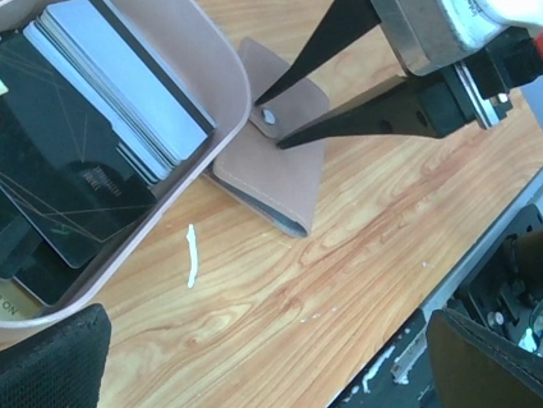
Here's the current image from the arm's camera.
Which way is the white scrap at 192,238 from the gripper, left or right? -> left
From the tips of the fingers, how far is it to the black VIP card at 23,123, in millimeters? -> 132 mm
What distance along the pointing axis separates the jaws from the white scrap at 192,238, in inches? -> 4.1 in
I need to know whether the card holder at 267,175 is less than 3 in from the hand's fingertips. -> no
